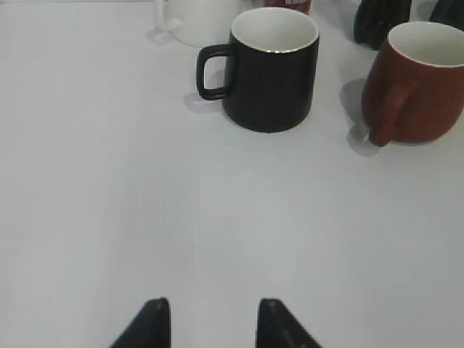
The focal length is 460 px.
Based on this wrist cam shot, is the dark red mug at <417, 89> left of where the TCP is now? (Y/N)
N.
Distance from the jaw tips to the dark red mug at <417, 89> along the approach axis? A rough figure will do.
Around 30 cm to go.
